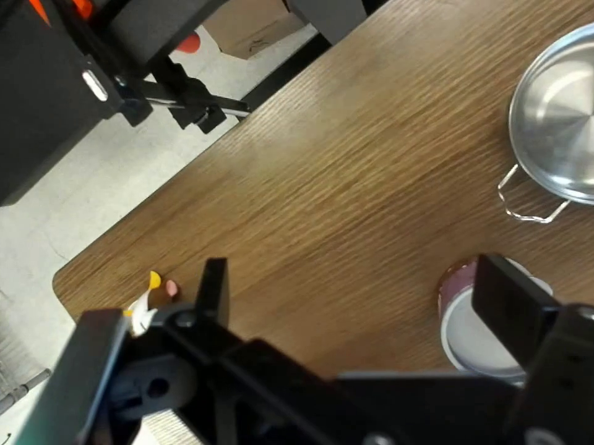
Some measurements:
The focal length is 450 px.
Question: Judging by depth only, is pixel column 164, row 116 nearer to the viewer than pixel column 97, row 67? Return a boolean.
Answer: False

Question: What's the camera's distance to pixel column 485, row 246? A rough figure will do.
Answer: 32 centimeters.

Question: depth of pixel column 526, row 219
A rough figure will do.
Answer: 31 centimeters.

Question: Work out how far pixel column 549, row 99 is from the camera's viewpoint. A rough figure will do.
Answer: 28 centimeters.

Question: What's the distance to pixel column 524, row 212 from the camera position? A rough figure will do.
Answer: 31 centimeters.

